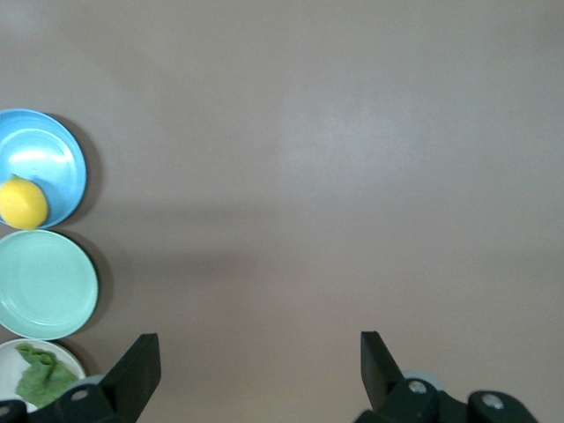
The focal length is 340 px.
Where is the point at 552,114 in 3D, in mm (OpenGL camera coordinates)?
(454, 167, -572)

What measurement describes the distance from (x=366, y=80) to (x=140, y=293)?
1.777 feet

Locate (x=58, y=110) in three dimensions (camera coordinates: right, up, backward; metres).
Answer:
(-0.381, 0.173, -0.571)

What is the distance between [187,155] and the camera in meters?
0.581

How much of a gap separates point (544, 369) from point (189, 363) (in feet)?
2.170

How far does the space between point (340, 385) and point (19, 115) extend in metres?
0.729

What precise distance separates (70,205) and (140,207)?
112mm

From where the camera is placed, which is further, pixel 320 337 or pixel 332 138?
pixel 320 337

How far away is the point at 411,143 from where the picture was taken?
1.898ft

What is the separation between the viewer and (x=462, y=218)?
59.5cm

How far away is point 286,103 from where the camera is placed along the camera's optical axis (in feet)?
1.871

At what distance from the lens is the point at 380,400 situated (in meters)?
0.117

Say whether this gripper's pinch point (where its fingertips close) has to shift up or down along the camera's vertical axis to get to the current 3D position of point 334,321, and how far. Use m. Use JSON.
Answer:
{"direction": "down", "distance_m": 0.137}

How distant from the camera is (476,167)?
58.4 centimetres

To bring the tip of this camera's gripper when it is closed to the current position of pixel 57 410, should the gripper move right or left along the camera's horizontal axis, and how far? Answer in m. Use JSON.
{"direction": "left", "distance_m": 0.054}

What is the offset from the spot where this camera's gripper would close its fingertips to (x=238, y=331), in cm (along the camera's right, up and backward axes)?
(-7.3, -15.8, -45.9)

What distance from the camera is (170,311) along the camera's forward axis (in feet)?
2.025

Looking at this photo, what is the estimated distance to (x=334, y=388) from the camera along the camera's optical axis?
63.7 centimetres

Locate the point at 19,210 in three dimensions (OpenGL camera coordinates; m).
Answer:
(-0.416, 0.004, -0.532)

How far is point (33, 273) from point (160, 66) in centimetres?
42.7

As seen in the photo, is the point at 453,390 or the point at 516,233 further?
the point at 453,390

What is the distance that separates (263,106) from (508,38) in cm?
41.9

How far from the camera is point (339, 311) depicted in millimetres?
617

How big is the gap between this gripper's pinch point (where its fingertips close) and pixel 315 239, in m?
0.442
